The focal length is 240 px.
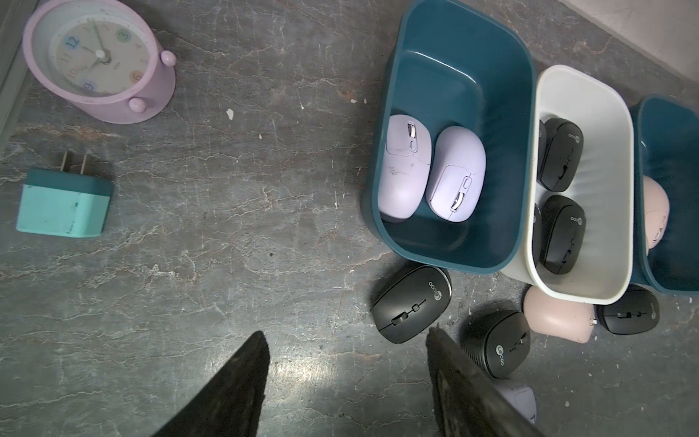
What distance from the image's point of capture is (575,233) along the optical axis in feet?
1.018

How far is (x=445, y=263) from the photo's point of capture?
0.218m

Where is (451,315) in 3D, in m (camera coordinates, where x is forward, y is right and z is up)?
(0.293, 0.123, -0.119)

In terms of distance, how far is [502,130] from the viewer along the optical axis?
28.6 centimetres

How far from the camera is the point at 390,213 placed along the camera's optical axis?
10.05 inches

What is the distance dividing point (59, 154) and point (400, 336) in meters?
0.343

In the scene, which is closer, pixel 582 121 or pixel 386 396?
pixel 386 396

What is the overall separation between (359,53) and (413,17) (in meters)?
0.066

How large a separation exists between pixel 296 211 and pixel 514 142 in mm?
246

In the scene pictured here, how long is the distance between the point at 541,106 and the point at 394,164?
0.253 m

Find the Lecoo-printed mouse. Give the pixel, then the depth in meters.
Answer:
[497,346], 0.272 meters

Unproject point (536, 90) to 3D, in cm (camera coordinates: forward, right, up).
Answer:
(26.4, 20.2, 12.0)

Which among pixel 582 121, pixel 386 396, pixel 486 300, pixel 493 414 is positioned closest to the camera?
pixel 493 414

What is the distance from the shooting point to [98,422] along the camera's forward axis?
19.8cm

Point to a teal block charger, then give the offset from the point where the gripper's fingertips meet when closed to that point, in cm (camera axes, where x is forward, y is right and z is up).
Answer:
(64,204), offset (8.7, -21.2, 5.3)

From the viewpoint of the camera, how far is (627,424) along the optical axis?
356 mm

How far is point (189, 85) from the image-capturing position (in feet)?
0.768

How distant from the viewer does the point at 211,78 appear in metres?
0.240

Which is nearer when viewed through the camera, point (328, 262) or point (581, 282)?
point (328, 262)
